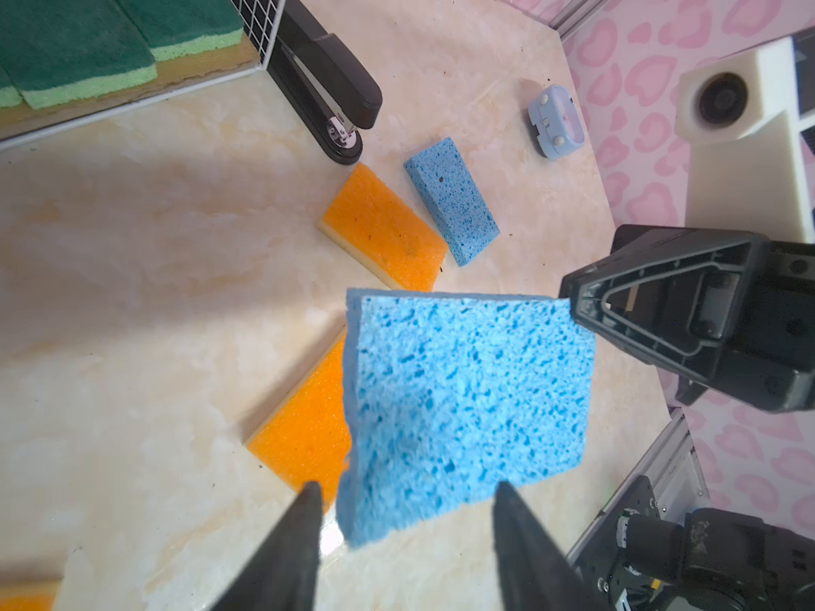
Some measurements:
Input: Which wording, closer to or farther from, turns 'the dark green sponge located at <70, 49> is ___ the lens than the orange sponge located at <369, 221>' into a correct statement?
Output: closer to
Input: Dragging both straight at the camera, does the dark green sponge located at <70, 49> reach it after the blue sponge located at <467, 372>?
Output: yes
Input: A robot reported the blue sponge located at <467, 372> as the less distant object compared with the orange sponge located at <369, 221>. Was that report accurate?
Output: yes
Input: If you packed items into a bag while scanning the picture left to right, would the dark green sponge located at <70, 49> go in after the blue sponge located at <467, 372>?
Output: no
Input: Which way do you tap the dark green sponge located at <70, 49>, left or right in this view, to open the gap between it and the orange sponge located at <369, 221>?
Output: left
